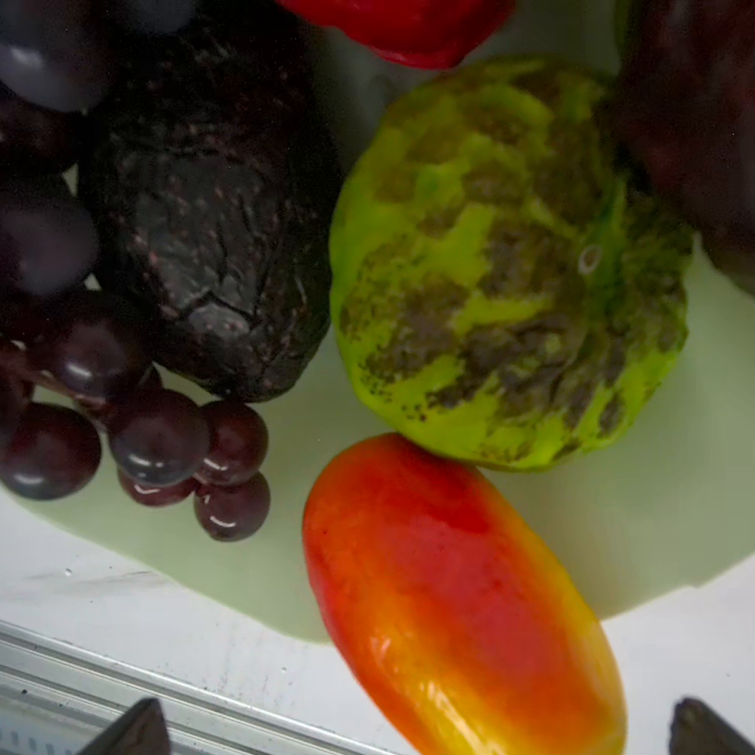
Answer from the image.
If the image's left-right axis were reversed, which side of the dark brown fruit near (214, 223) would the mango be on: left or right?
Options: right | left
left
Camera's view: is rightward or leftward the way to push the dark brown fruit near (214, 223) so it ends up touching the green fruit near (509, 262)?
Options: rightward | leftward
rightward
